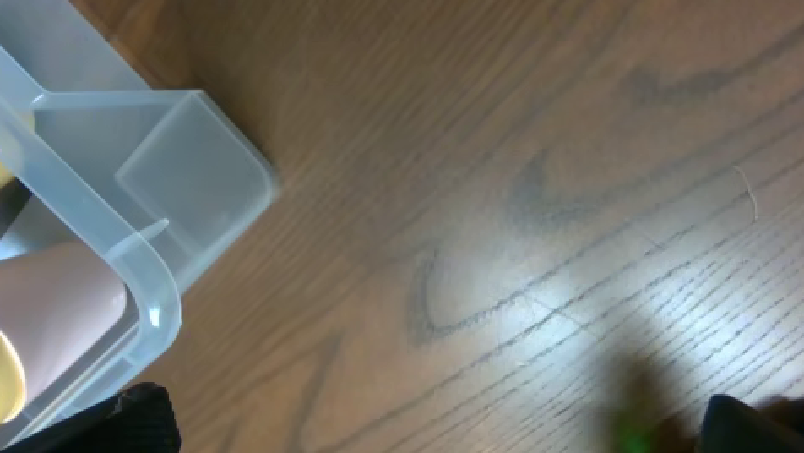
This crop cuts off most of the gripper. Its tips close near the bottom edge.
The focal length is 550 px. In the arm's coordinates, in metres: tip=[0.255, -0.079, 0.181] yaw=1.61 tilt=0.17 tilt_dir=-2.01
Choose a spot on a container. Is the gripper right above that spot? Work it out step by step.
Container: at (135, 159)
Where the gripper would land: (488, 172)
Offset right in the picture ≈ -0.193 m
Offset up in the picture ≈ 0.001 m
Picture right, in the arm's axes = (cos(yaw), sin(yaw)) = (cos(1.61), sin(1.61)) = (-0.039, 0.999)
Picture up, in the arm's axes = (-sin(yaw), cos(yaw)) = (-0.999, -0.039)
Move = offset right × picture right + offset up × picture up = -0.193 × (-0.039, 0.999) + 0.001 × (-0.999, -0.039) = (0.007, -0.193) m
Goal = tip + move = (0.255, -0.079) + (0.007, -0.193) = (0.262, -0.272) m
Length of the move = √(0.007² + (-0.193)²) = 0.193 m
Lined up (within 0.02 m)? 0.193 ≥ 0.02, so no
